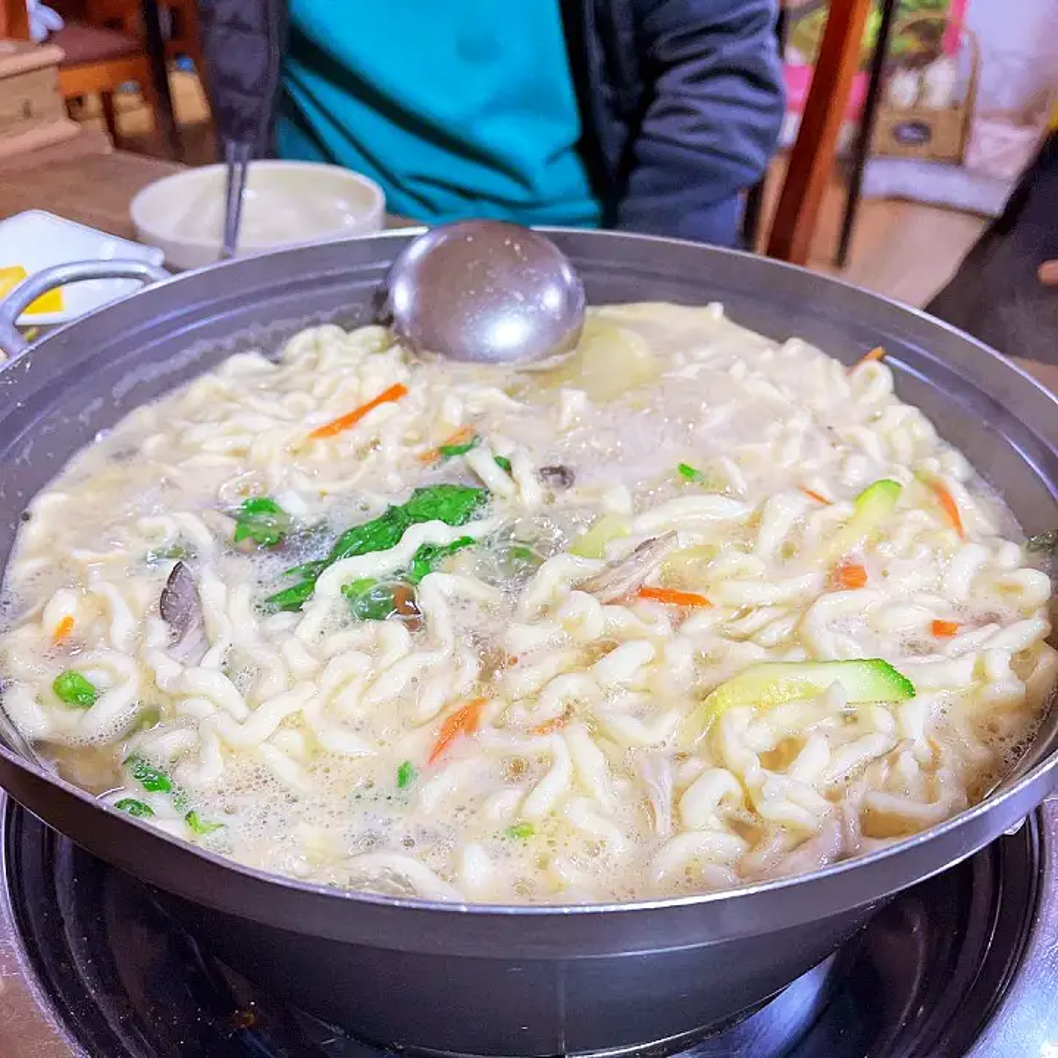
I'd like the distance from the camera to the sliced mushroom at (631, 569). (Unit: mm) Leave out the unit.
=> 554
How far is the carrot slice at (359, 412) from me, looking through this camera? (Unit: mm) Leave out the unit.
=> 637
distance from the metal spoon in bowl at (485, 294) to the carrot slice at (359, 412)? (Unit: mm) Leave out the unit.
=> 82
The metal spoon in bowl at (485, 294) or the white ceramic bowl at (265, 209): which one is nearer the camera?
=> metal spoon in bowl
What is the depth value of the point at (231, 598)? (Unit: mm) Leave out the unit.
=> 552
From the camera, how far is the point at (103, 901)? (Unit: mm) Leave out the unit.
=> 522
